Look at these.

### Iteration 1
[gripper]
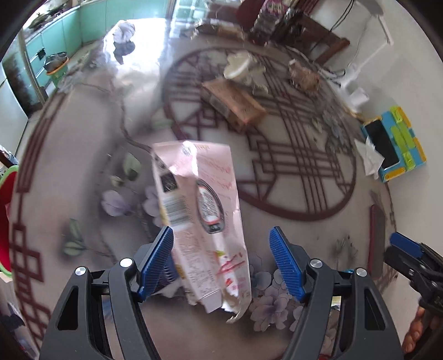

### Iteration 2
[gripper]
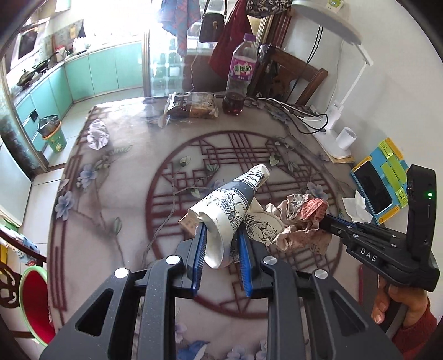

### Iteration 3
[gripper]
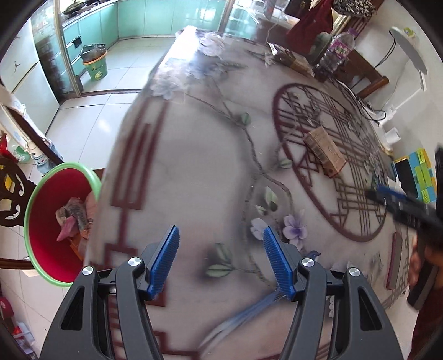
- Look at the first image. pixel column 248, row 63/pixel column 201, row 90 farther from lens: pixel column 201, row 90
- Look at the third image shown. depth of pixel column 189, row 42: 13.0 inches
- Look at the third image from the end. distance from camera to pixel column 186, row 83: 9.0 inches
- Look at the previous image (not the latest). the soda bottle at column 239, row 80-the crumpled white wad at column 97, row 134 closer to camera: the crumpled white wad
